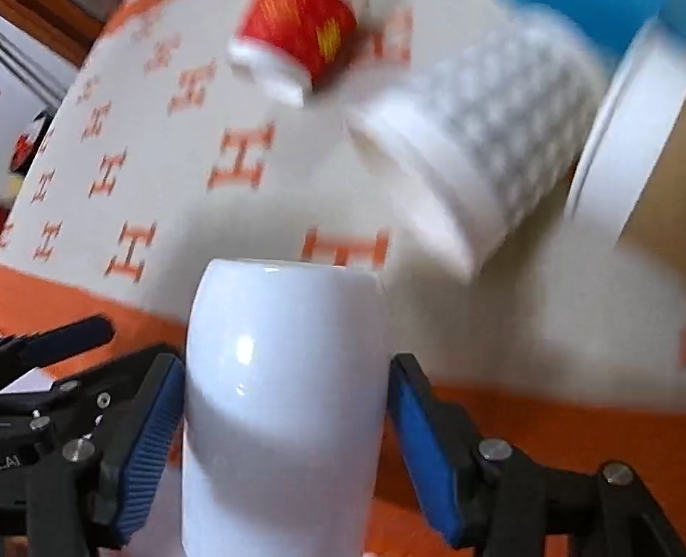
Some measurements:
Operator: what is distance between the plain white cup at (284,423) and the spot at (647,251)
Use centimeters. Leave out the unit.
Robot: 11.8
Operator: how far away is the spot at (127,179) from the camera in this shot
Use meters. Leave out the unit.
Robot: 0.328
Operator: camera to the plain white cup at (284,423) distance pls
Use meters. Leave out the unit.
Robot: 0.100
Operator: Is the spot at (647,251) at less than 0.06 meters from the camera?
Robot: No
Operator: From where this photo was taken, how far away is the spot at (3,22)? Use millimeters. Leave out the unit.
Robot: 902
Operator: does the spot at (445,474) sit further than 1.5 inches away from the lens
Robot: Yes
